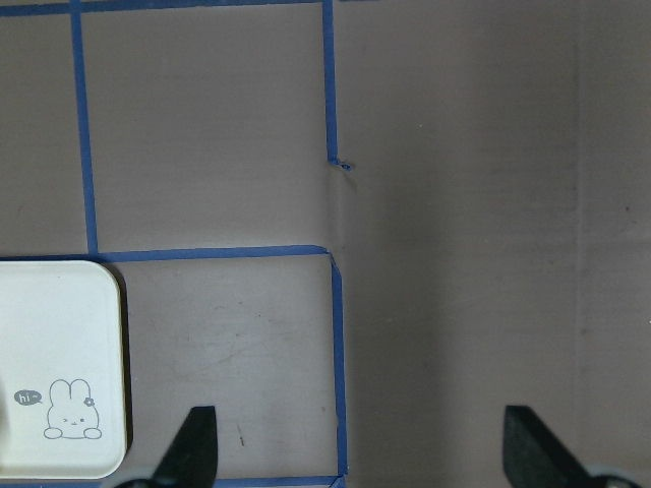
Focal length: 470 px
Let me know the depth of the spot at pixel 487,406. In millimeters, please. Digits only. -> 479
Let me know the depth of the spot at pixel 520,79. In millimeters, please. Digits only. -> 452
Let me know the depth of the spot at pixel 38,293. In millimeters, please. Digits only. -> 470
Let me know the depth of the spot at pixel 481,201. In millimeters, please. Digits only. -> 462
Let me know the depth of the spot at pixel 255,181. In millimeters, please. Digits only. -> 461
